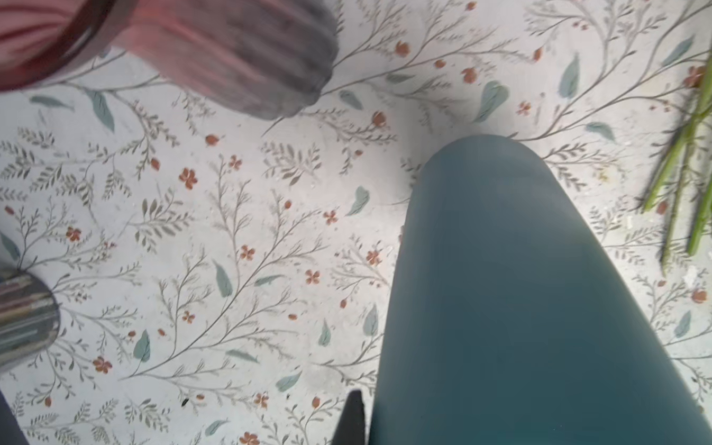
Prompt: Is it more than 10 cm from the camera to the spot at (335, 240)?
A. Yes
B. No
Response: A.

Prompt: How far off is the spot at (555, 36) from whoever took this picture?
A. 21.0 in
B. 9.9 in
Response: B.

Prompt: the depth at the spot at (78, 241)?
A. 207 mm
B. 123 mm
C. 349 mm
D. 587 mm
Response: C.

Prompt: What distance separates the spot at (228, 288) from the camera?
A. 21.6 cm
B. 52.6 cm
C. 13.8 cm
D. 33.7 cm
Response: D.

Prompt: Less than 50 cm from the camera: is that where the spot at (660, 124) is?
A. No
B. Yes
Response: B.

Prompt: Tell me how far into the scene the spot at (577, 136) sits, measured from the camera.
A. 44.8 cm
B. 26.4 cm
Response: B.

